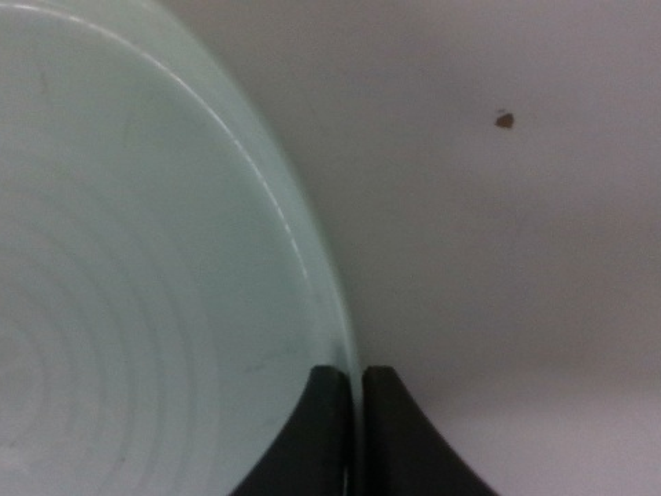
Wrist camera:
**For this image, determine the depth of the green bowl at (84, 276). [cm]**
Its depth is about 13.0 cm.

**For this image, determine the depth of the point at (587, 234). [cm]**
Its depth is about 11.5 cm.

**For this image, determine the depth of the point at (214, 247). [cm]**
Its depth is about 12.4 cm.

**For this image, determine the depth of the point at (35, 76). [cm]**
Its depth is about 12.8 cm.

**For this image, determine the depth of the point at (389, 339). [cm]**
Its depth is about 12.4 cm.

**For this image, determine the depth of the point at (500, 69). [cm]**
Its depth is about 11.7 cm.

